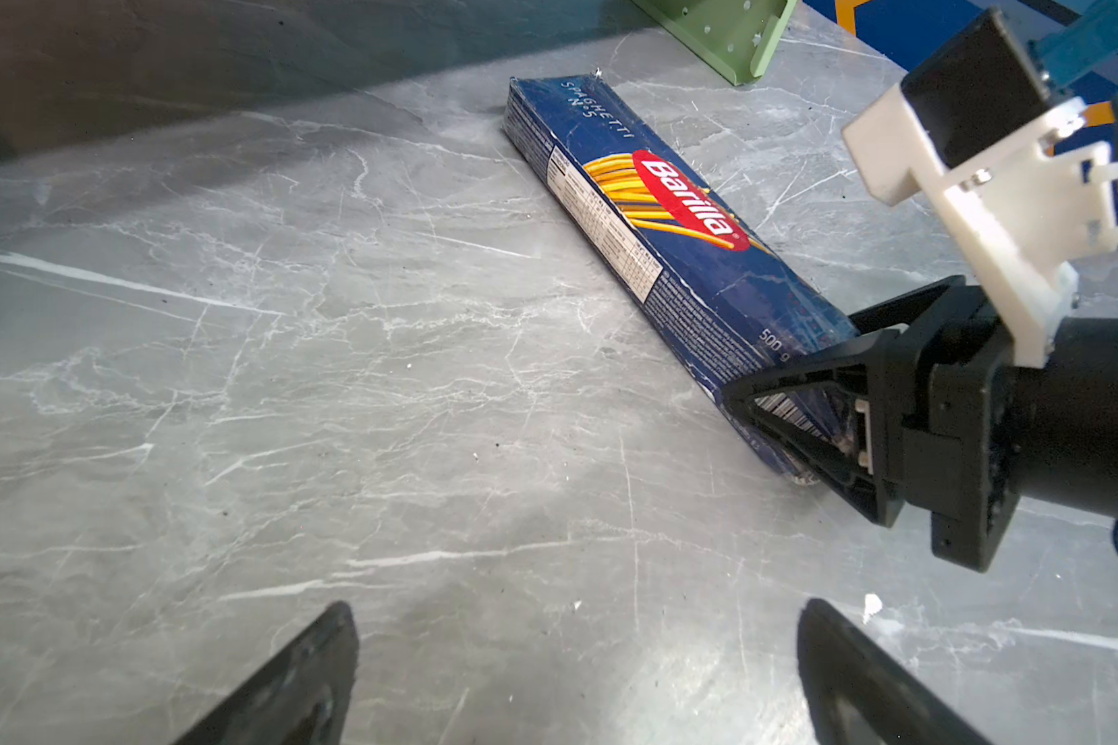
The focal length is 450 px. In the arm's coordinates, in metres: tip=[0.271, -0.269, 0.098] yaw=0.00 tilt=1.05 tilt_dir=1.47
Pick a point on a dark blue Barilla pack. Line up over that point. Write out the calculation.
Dark blue Barilla pack: pixel (724, 299)
Going straight down, the gripper lands at: (534, 655)
Error right in the image ~ 0.078 m
Error up in the image ~ 0.131 m
Image right, in the arm's axes = (cos(yaw), sin(yaw)) = (cos(0.00), sin(0.00)) = (1.000, 0.000)
Image up, in the arm's axes = (-sin(yaw), cos(yaw)) = (0.000, 1.000)
Move = error right * image right + error up * image up = 0.078 * (1.000, 0.000) + 0.131 * (0.000, 1.000) = (0.078, 0.131) m
Goal = tip + move = (0.271, -0.269) + (0.078, 0.131) = (0.349, -0.138) m
Length of the move = sqrt(0.078**2 + 0.131**2) = 0.152 m
Lined up before moving (within 0.02 m)? 0.152 >= 0.02, so no
